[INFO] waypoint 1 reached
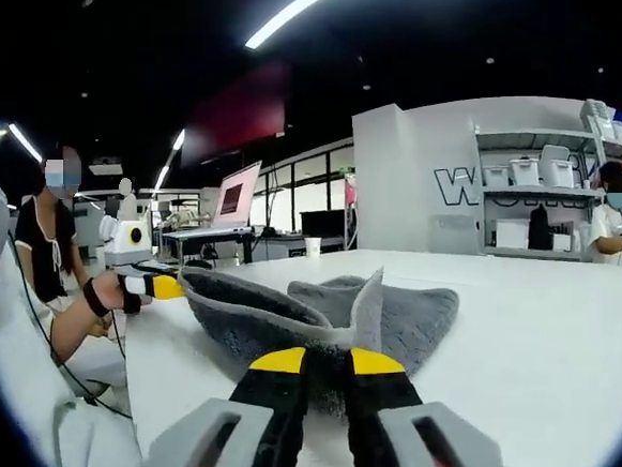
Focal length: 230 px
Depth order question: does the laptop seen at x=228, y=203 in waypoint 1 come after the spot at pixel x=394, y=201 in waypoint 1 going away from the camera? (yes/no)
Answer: No.
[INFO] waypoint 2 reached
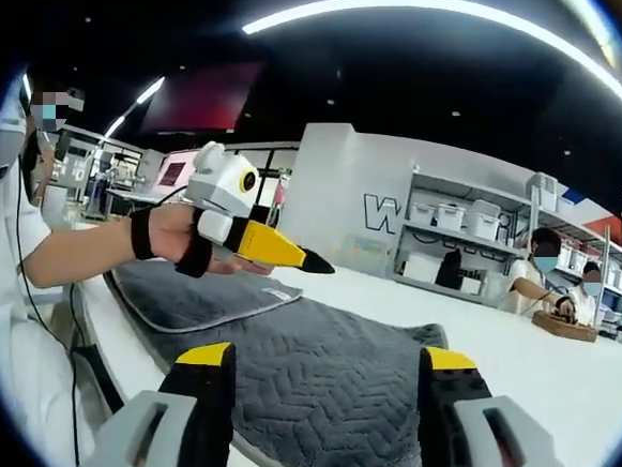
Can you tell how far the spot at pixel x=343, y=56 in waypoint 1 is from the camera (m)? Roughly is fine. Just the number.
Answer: 1.9
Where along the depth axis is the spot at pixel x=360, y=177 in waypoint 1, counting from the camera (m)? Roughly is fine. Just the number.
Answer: 3.0
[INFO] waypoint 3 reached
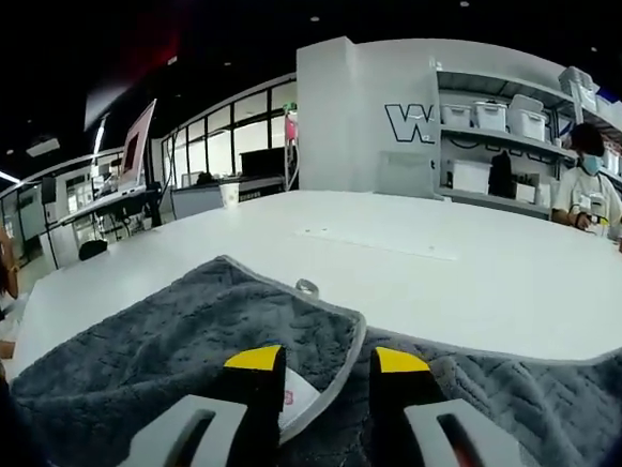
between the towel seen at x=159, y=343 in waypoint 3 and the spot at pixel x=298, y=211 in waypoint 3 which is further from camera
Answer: spot at pixel x=298, y=211 in waypoint 3
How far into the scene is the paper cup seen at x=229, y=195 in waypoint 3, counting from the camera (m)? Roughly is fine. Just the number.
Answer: 0.7
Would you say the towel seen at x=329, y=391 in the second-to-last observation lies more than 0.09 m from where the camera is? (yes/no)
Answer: Yes.
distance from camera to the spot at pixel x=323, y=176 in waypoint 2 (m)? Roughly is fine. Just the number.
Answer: 3.0
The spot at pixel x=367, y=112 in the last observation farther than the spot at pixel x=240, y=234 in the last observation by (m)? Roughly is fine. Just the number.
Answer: 1.9
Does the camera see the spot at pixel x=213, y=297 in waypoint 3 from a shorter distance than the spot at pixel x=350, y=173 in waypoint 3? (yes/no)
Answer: Yes.
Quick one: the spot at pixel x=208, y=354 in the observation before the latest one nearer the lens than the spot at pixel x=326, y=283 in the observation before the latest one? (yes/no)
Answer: Yes.
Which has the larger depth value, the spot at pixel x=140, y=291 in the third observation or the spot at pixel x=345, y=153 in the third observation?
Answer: spot at pixel x=345, y=153 in the third observation
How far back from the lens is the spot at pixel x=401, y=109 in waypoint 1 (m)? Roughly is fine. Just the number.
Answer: 2.6
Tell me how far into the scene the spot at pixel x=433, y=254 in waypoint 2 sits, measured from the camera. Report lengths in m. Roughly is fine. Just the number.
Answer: 2.5
